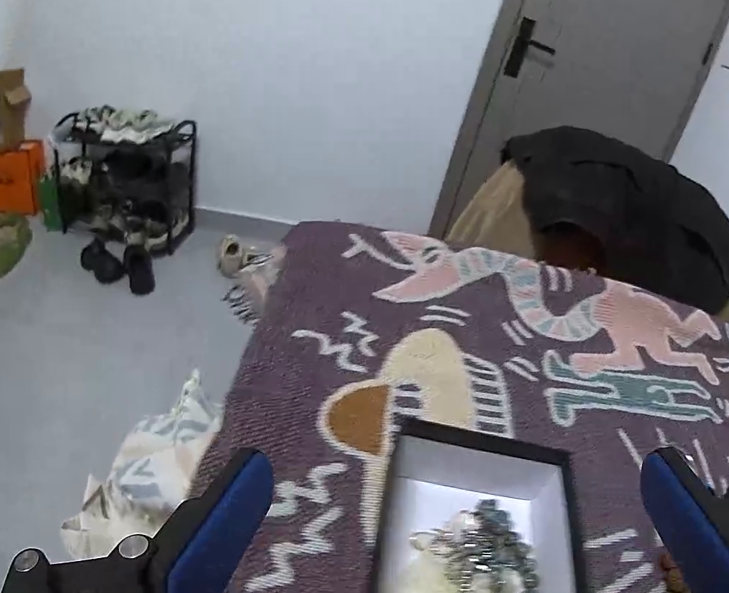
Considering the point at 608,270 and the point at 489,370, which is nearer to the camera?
the point at 489,370

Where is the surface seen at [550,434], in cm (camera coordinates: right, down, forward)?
(14.4, 10.9, 31.9)

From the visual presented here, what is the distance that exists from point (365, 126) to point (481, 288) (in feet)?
4.29

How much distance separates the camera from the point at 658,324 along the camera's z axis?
461 mm

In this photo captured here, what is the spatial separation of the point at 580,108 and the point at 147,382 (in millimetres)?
1760

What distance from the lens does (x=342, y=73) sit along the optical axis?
1.49 meters

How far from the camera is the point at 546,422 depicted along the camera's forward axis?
32.8 centimetres

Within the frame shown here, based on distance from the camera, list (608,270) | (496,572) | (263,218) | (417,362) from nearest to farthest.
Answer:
(496,572), (417,362), (608,270), (263,218)

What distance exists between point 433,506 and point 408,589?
2.45 inches

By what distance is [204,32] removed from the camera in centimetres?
141.3

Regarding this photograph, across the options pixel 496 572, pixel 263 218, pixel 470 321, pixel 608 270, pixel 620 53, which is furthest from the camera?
pixel 263 218

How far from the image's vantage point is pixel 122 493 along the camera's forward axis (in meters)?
0.39

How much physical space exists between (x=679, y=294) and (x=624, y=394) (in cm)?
36.6

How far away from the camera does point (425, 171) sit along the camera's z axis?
168.9 centimetres

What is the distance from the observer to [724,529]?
0.192 ft

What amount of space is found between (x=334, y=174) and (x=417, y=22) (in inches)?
26.34

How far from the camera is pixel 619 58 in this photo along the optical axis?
1313 millimetres

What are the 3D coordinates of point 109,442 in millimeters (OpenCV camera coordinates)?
(-703, 367, 1014)

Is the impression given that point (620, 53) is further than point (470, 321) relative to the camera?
Yes

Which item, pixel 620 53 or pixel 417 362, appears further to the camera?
pixel 620 53

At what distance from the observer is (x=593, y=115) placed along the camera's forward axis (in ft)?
4.80

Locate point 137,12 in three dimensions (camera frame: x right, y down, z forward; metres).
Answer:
(-0.971, -1.115, 1.357)

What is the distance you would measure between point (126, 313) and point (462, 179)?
1.33 m
